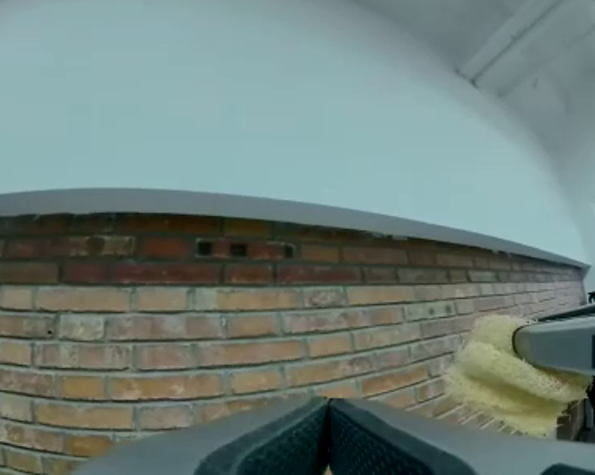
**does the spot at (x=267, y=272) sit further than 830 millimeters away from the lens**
no

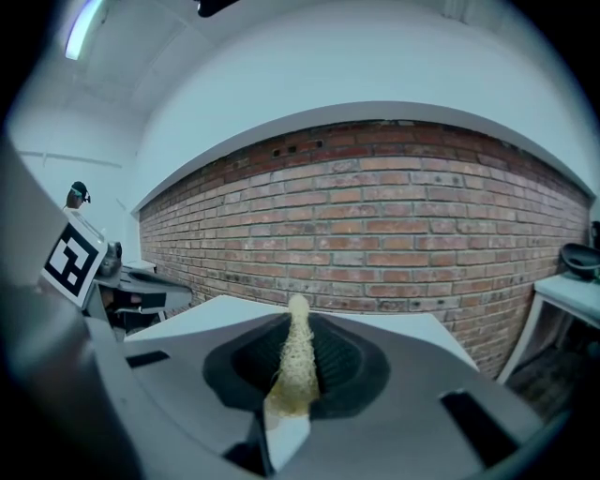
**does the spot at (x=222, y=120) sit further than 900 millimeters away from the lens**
no

